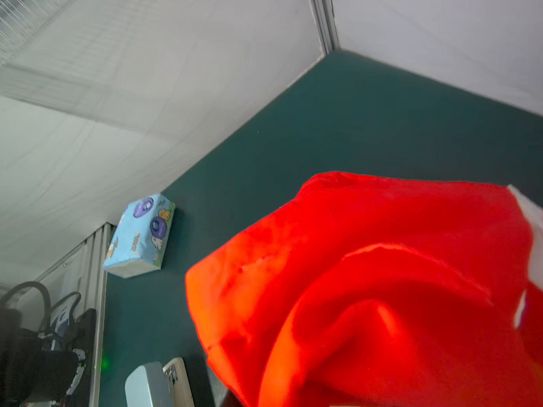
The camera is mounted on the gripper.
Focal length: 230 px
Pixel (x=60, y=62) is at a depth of 38.4 cm.
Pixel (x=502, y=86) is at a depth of 32.0 cm.
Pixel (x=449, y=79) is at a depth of 37.4 cm.
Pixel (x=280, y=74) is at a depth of 56.9 cm.
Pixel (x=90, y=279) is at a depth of 49.7 cm.
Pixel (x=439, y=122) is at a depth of 36.1 cm.
